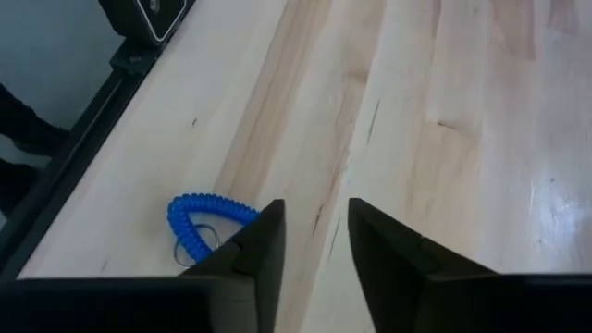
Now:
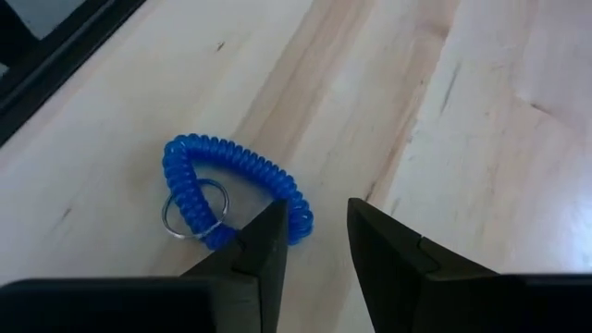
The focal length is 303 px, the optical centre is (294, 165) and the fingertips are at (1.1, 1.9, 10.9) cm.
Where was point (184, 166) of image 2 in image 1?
[183, 219]
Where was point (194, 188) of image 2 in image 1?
[193, 233]
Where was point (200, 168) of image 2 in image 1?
[195, 217]
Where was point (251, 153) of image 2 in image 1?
[229, 200]
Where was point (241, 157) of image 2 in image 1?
[223, 204]
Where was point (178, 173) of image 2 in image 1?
[180, 225]
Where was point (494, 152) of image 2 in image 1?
[411, 165]
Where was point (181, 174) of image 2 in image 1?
[182, 225]
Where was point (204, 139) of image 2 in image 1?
[194, 196]
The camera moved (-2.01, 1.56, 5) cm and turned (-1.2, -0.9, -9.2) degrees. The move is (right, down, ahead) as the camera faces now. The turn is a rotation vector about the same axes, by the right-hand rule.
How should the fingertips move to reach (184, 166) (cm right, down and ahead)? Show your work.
In image 1: (183, 219)
Lens distortion: small
With the camera's turn undone = (183, 219) rotated by (1.2, 0.9, 9.2) degrees = (182, 194)
Shift in y = 194 − 166 = 28 px
Pixels from centre = 194 − 165 = 29 px
Depth = (focal length × move down − pixels from centre × move ahead) ÷ shift = (303 × 1.56 − 29 × 5) ÷ 28 = (472.68 − 145) ÷ 28 = 327.68 ÷ 28 = 11.7 cm
Right of the camera = (x − centre x) × depth ÷ focal length = (184 − 294) × 11.7 ÷ 303 = -4.2 cm
Down from the camera = (y − centre y) × depth ÷ focal length = (166 − 165) × 11.7 ÷ 303 = 0.0 cm
From the fingertips = (right, down, depth) − fingertips = (-4.2, 0.0, 11.7) − (1.1, 1.9, 10.9) = (-5.3, -1.9, 0.8) cm
Between the fingers? no
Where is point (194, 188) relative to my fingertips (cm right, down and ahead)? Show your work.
In image 1: (193, 233)
Lens distortion: small
With the camera's turn undone = (193, 233) rotated by (1.2, 0.9, 9.2) degrees = (190, 210)
Shift in y = 210 − 188 = 22 px
Pixels from centre = 210 − 165 = 45 px
Depth = (focal length × move down − pixels from centre × move ahead) ÷ shift = (303 × 1.56 − 45 × 5) ÷ 22 = (472.68 − 225) ÷ 22 = 247.68 ÷ 22 = 11.3 cm
Right of the camera = (x − centre x) × depth ÷ focal length = (194 − 294) × 11.3 ÷ 303 = -3.7 cm
Down from the camera = (y − centre y) × depth ÷ focal length = (188 − 165) × 11.3 ÷ 303 = 0.9 cm
From the fingertips = (right, down, depth) − fingertips = (-3.7, 0.9, 11.3) − (1.1, 1.9, 10.9) = (-4.8, -1.0, 0.4) cm
Between the fingers? maybe
